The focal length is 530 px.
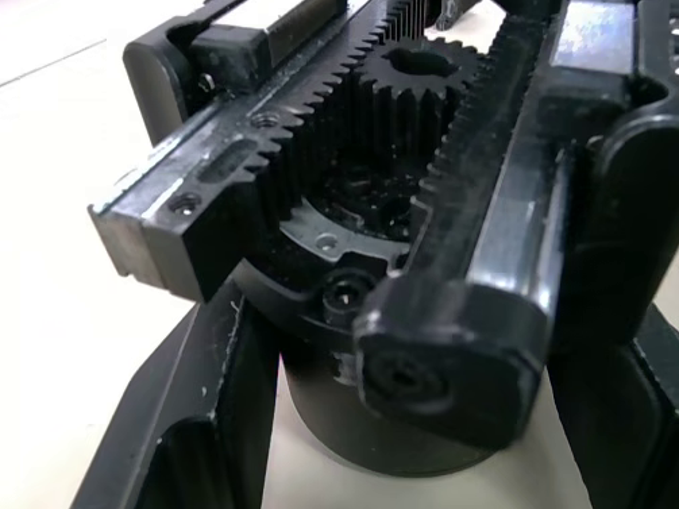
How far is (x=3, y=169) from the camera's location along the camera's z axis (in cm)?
18.5

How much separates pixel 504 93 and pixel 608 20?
0.016 metres

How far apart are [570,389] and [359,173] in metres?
0.043

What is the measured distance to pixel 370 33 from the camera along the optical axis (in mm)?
75

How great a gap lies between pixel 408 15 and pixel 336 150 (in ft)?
0.089

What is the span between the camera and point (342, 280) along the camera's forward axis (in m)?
0.061

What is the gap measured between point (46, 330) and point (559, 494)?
0.109m

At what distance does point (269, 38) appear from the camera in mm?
65

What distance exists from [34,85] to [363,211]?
23.6cm

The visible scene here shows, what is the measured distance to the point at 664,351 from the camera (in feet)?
0.209

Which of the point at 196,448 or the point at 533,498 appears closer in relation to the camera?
the point at 196,448

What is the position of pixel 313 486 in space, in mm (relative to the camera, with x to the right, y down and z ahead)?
(-4, 39, 91)

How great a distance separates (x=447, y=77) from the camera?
6.9 centimetres

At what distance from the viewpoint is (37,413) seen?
0.350 feet

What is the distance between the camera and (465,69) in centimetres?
6.9

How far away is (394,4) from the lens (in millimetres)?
79

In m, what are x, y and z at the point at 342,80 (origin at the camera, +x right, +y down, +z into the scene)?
(0.000, -0.022, 0.067)

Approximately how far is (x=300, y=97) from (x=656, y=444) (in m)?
0.058

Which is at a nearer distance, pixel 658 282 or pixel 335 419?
pixel 658 282

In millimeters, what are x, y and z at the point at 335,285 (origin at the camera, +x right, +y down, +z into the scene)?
(0, 3, 61)
